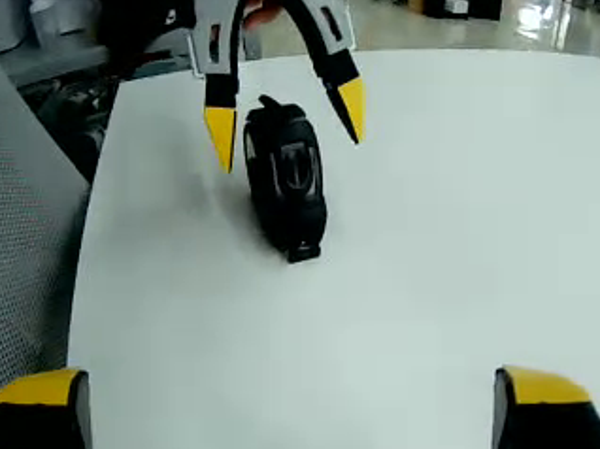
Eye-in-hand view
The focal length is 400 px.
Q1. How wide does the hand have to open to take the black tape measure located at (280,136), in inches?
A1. Approximately 2.1 inches.

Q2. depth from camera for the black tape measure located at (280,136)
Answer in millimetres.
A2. It's about 267 millimetres away.

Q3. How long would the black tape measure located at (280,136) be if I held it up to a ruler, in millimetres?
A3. Roughly 113 millimetres at its longest.

